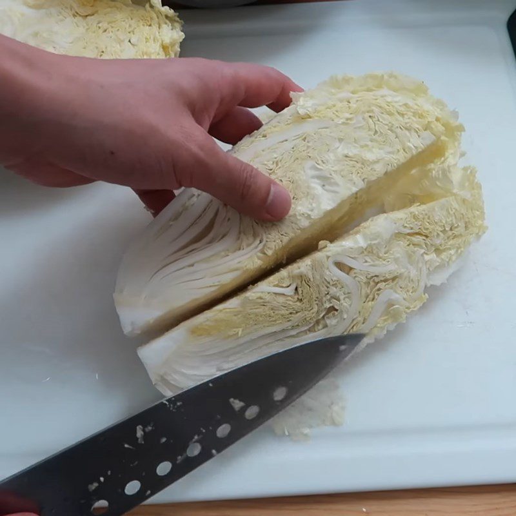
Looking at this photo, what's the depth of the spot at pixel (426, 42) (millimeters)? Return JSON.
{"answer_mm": 623}
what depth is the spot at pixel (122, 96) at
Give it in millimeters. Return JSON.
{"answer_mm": 445}
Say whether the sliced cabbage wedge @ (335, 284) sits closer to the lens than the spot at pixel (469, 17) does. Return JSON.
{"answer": true}
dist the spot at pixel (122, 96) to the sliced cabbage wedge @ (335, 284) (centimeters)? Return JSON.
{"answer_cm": 15.5}
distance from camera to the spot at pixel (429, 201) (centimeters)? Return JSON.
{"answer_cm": 52.2}
